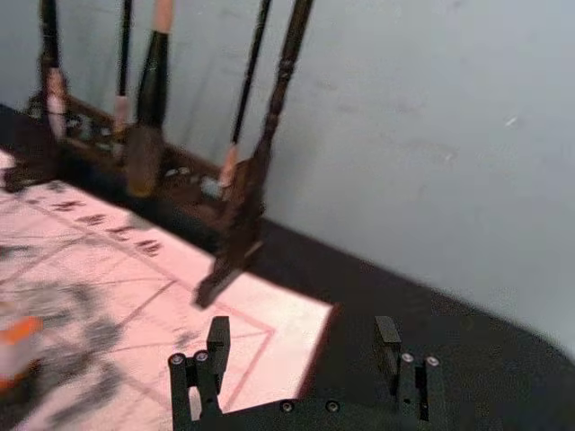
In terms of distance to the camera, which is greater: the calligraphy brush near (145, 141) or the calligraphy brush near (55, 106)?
the calligraphy brush near (55, 106)

